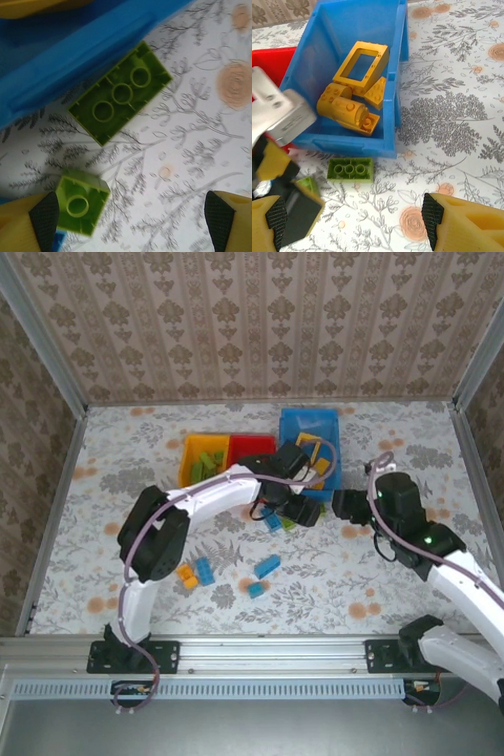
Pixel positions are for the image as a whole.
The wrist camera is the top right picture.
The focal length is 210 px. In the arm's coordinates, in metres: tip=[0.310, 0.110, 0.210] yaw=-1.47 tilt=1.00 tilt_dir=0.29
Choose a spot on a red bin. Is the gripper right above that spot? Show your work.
Red bin: at (281, 58)
Where the gripper would land: (396, 230)
Offset right in the image ~ -0.170 m
Offset up in the image ~ 0.289 m
Image right, in the arm's axes = (cos(yaw), sin(yaw)) = (cos(-1.47), sin(-1.47)) = (0.101, -0.995)
Image up, in the arm's axes = (-sin(yaw), cos(yaw)) = (0.995, 0.101)
Move = offset right * image right + offset up * image up = -0.170 * (0.101, -0.995) + 0.289 * (0.995, 0.101) = (0.270, 0.198) m
Goal = tip + move = (0.310, 0.110) + (0.270, 0.198) = (0.580, 0.308) m
Length of the move = sqrt(0.270**2 + 0.198**2) = 0.335 m
Lined up (within 0.02 m)? 0.335 >= 0.02, so no
